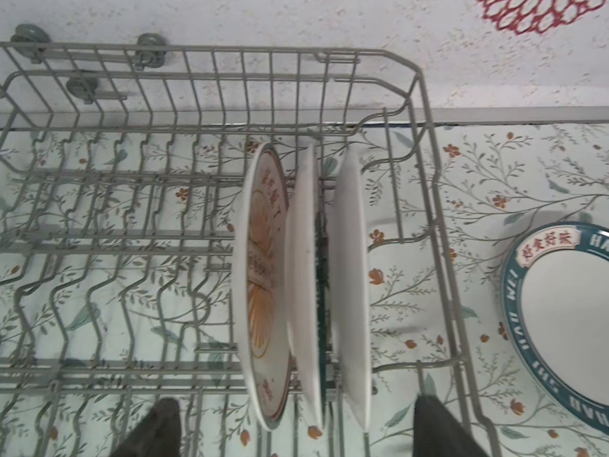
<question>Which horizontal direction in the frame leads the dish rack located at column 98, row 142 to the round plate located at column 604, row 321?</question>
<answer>Right</answer>
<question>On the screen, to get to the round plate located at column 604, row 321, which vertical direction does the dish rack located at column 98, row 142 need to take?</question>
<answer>Down</answer>
